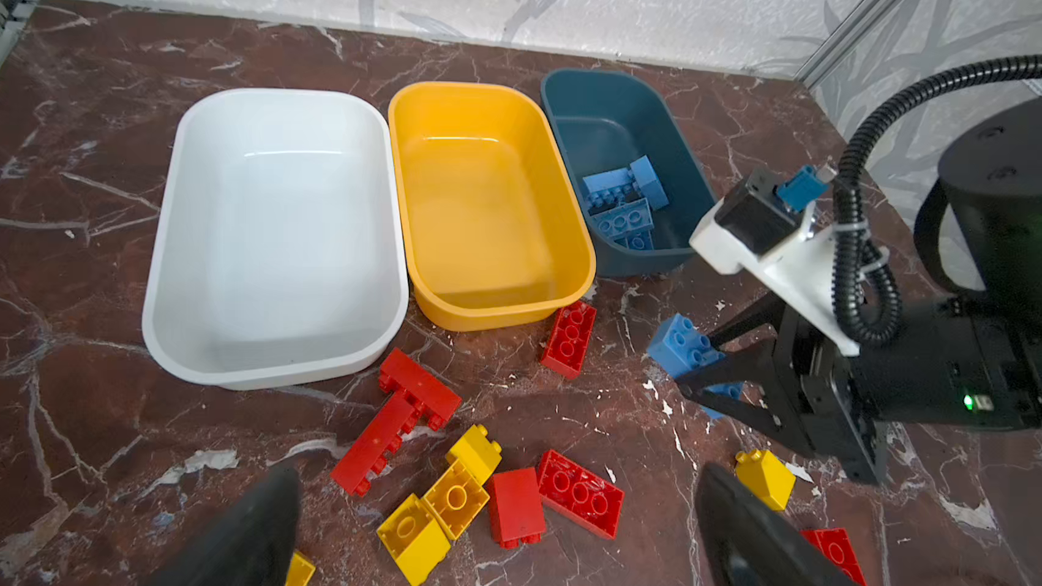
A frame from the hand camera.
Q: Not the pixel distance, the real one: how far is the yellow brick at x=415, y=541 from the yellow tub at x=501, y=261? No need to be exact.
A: approx 23 cm
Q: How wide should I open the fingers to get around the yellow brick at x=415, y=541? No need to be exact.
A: About 4 cm.
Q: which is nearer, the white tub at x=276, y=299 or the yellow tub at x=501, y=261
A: Should be the white tub.
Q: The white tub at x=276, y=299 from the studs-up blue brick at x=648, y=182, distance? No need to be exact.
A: It comes to 38 cm.
